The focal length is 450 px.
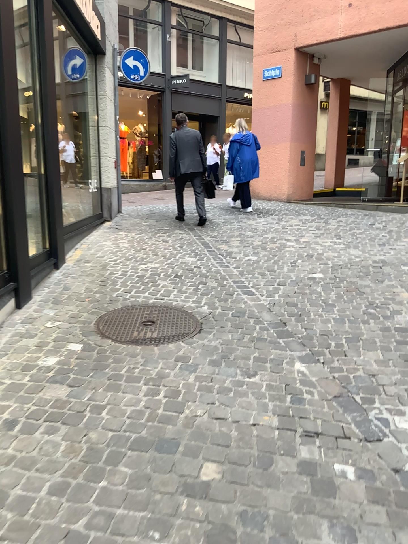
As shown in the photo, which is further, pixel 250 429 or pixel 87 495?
pixel 250 429

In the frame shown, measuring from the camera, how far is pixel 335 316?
3.48m

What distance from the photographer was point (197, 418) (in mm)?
2160

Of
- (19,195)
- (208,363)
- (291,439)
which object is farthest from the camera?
(19,195)

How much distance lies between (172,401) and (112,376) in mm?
415

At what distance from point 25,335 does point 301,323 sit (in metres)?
1.93

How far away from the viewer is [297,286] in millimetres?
4148

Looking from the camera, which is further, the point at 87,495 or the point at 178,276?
the point at 178,276

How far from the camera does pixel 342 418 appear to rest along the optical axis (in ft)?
7.30

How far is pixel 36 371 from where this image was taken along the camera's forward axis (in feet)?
8.22

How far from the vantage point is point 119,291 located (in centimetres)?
390

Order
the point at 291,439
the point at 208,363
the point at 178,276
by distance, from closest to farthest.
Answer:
the point at 291,439, the point at 208,363, the point at 178,276

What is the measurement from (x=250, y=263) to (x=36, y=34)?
9.68 ft

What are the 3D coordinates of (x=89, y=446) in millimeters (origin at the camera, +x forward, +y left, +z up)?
(1918, 482, -763)

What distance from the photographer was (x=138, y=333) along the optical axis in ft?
10.1

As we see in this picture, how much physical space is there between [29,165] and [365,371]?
3.25 meters

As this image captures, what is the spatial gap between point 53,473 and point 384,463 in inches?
53.5

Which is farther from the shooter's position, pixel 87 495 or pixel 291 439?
pixel 291 439

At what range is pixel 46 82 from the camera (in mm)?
4098

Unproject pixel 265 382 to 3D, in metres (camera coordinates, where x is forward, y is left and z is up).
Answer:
(2.53, -0.35, -0.65)

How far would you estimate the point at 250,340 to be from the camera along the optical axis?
121 inches

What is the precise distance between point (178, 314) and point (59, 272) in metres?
1.46

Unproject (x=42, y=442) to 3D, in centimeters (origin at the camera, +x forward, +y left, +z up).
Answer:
(194, 69, -75)
